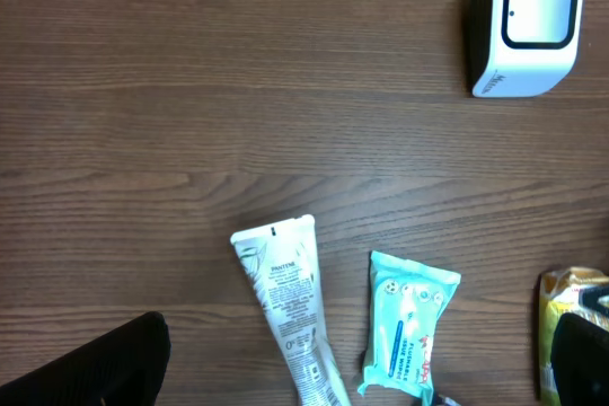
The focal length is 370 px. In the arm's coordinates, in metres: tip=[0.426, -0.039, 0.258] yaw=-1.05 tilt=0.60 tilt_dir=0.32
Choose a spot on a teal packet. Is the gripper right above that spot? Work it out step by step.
Teal packet: at (414, 287)
Where the gripper would land: (316, 275)
Error right in the image ≈ 0.093 m
Error up in the image ≈ -0.011 m
Image right, in the arm's axes = (cos(yaw), sin(yaw)) = (cos(-1.05), sin(-1.05)) = (0.498, -0.867)
Image up, in the arm's axes = (-sin(yaw), cos(yaw)) = (0.867, 0.498)
Move = error right · image right + error up · image up = 0.093 · (0.498, -0.867) + (-0.011) · (0.867, 0.498) = (0.037, -0.086) m
New position = tip + move = (0.426, -0.039) + (0.037, -0.086) = (0.463, -0.125) m
Distance to move = √(0.037² + (-0.086)²) = 0.094 m
Lined up (within 0.02 m)? 0.094 ≥ 0.02, so no
